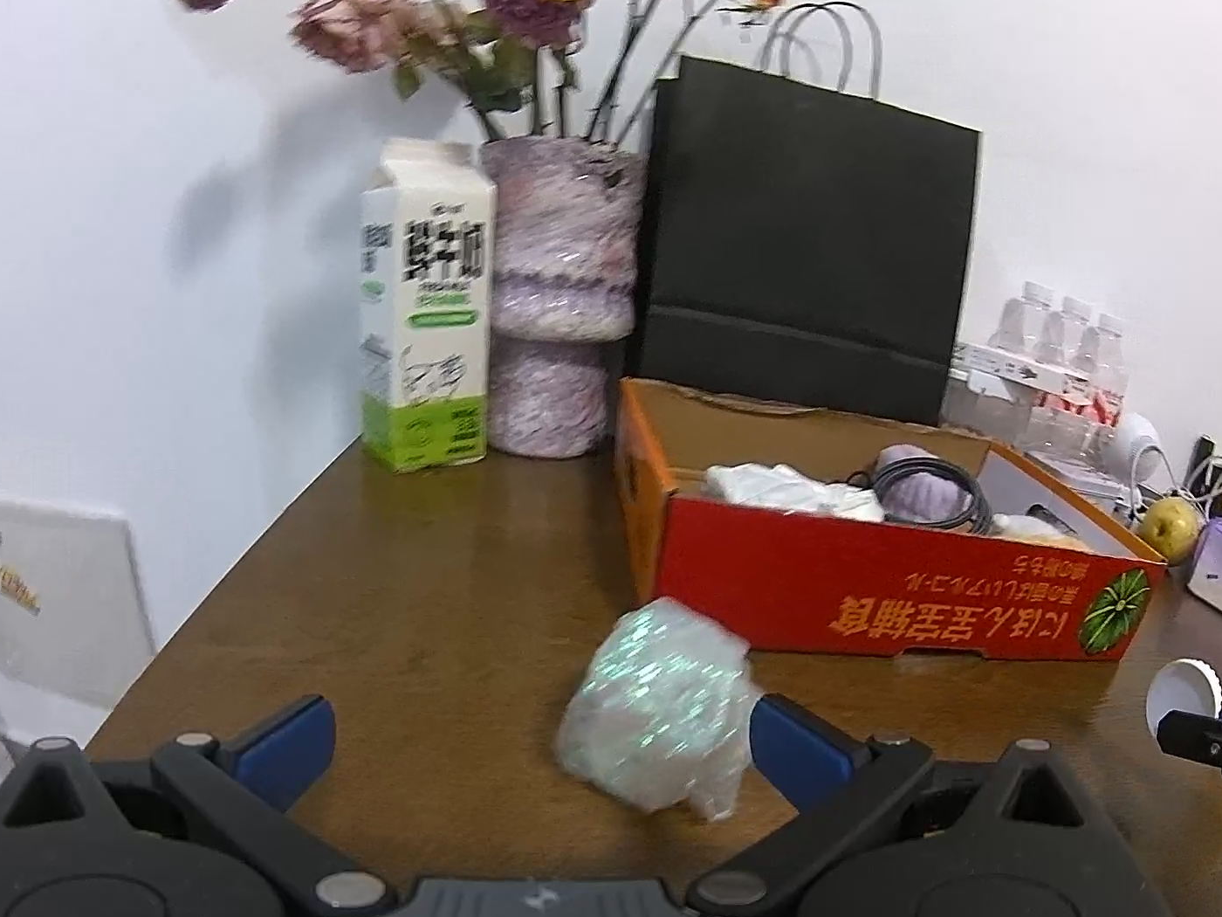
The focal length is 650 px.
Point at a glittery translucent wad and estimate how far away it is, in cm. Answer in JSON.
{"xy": [655, 723], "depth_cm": 17.5}
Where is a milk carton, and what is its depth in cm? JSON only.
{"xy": [427, 203], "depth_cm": 37.6}
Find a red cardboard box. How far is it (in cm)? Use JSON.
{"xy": [791, 582], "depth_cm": 26.4}
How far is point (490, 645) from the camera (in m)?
0.276
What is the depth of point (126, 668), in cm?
76.8
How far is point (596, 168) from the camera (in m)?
0.396
